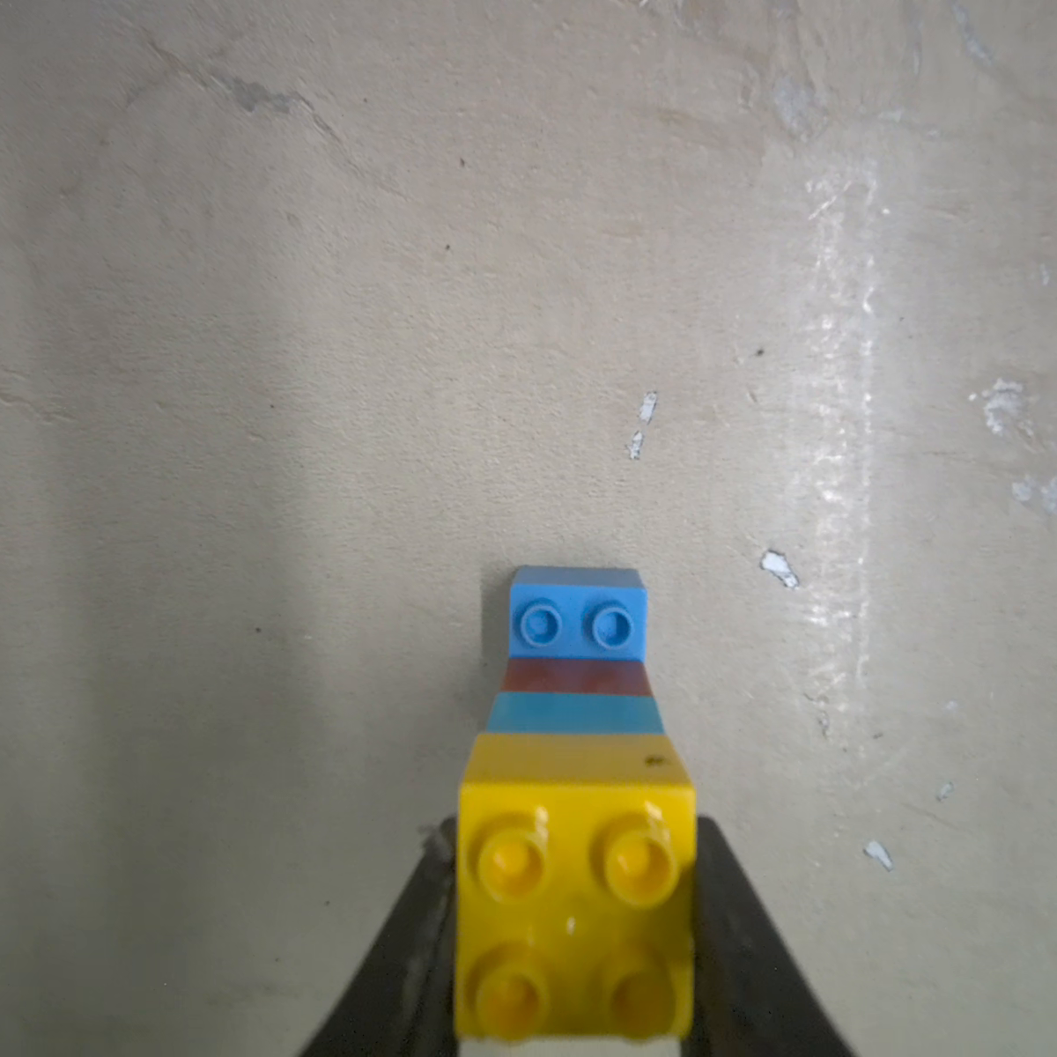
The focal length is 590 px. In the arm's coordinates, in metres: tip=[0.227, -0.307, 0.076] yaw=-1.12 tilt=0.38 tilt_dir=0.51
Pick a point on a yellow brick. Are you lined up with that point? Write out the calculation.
Yellow brick: pixel (575, 925)
Spot straight below the gripper: (584, 847)
Error right in the image ~ 0.000 m
Error up in the image ~ 0.004 m
Image right, in the arm's axes = (cos(yaw), sin(yaw)) = (cos(-1.12), sin(-1.12)) = (0.436, -0.900)
Image up, in the arm's axes = (-sin(yaw), cos(yaw)) = (0.900, 0.436)
Move = error right * image right + error up * image up = 0.000 * (0.436, -0.900) + 0.004 * (0.900, 0.436) = (0.004, 0.002) m
Target = tip + move = (0.227, -0.307) + (0.004, 0.002) = (0.231, -0.305) m
Distance to move = sqrt(0.004**2 + 0.002**2) = 0.004 m
Lined up (within 0.02 m)? 0.004 < 0.02, so yes
